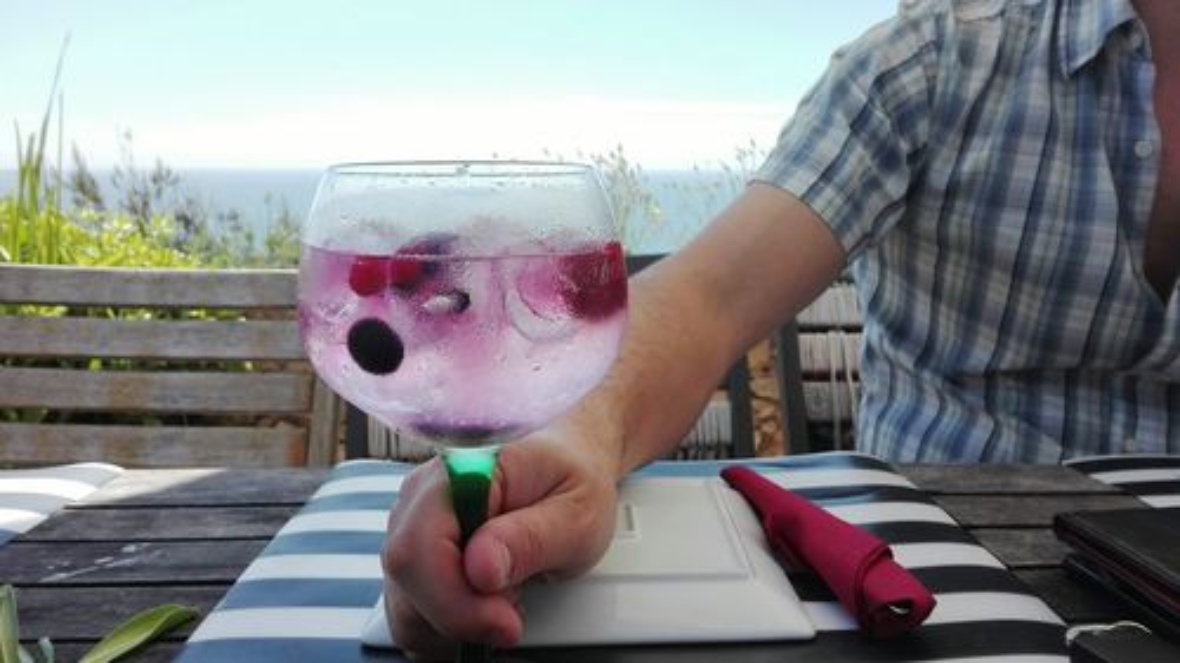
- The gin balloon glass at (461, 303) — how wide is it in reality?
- 130 millimeters
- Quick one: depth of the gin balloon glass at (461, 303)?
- 675 millimeters
